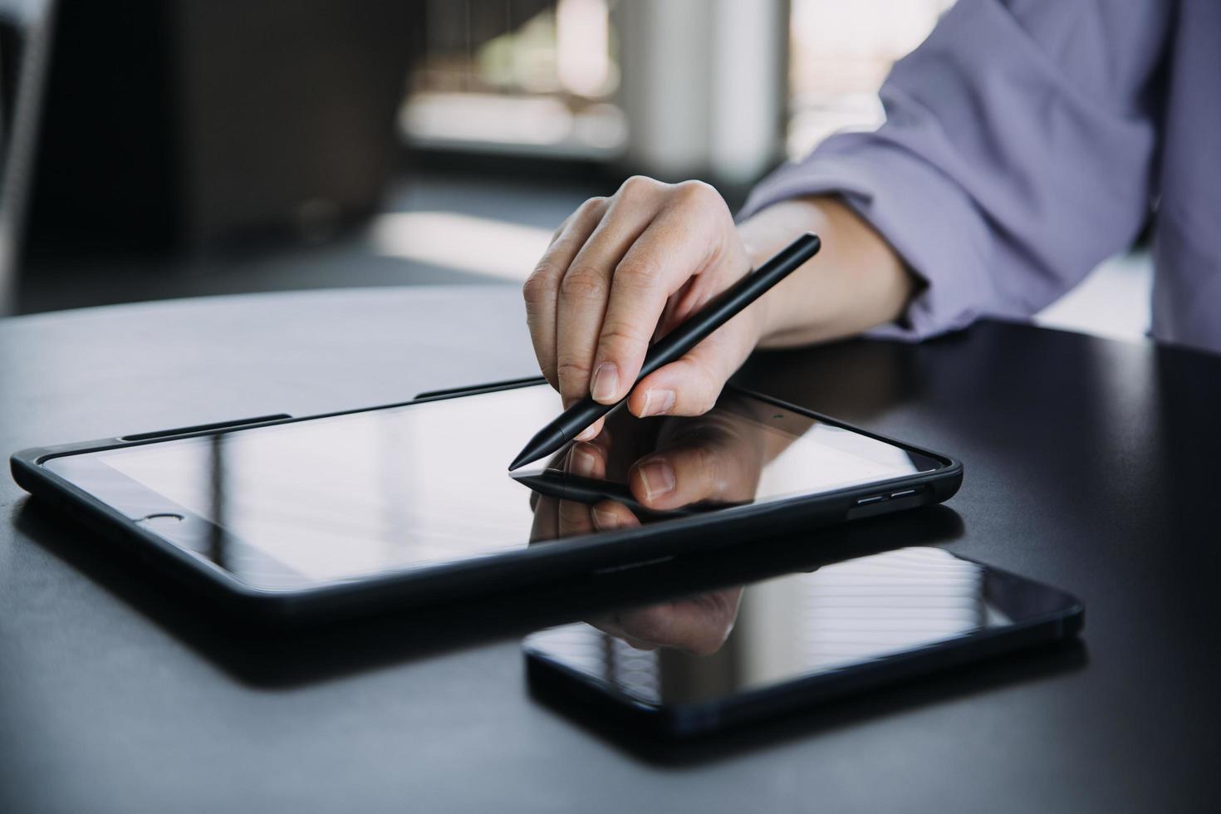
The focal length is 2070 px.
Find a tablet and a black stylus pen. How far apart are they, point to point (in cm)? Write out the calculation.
Tablet: pixel (467, 498), depth ≈ 60.4 cm
Black stylus pen: pixel (675, 345), depth ≈ 68.1 cm
Difference across the image ≈ 7.9 cm
Depth difference = 68.1 - 60.4 = 7.7 cm
Distance = √(difference across the image² + depth difference²) = √(7.9² + 7.7²) = 11.0 cm
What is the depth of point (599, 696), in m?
0.498
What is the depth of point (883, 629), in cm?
52.7
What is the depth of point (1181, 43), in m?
0.926
